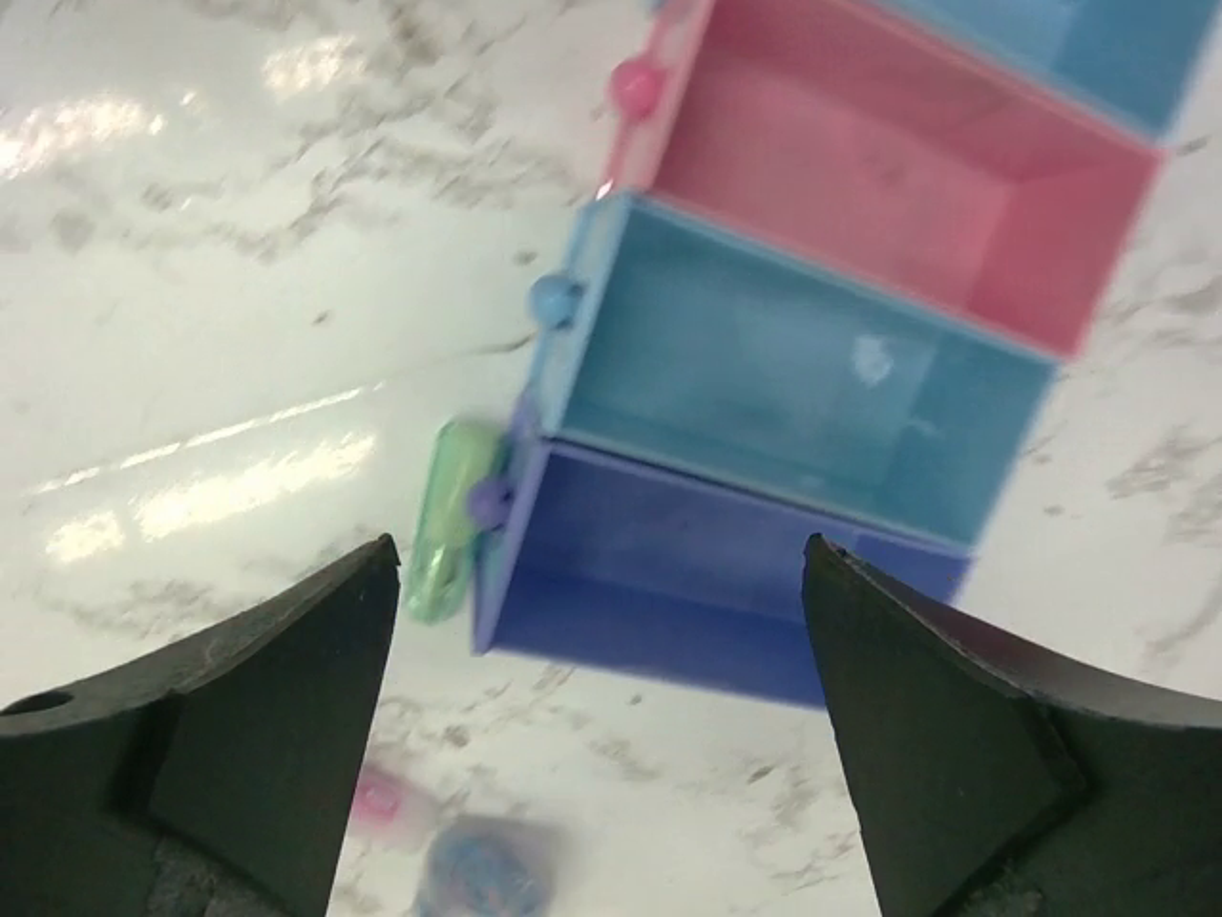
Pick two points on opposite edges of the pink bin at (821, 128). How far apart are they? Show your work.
Real size ≈ 18.4 cm
Opposite edges: (631, 60), (1124, 235)
Apparent size = sqrt((1124 - 631)^2 + (235 - 60)^2) = 523 px
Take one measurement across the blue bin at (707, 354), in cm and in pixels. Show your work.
Real size ≈ 18.8 cm
Opposite edges: (538, 294), (1005, 478)
Apparent size = sqrt((1005 - 538)^2 + (478 - 294)^2) = 502 px
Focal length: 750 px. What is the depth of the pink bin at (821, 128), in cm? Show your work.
Depth = focal length * real size / apparent size = 750 * 18.4 / 523 = 26.4 cm
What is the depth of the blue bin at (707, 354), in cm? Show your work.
Depth = focal length * real size / apparent size = 750 * 18.8 / 502 = 28.1 cm
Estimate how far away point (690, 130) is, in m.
0.282
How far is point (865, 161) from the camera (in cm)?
29.7
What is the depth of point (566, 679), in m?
0.335
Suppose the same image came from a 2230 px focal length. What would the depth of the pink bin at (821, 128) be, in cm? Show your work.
Depth = focal length * real size / apparent size = 2230 * 18.4 / 523 = 78.5 cm
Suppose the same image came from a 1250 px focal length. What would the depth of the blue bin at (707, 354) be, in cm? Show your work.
Depth = focal length * real size / apparent size = 1250 * 18.8 / 502 = 46.8 cm
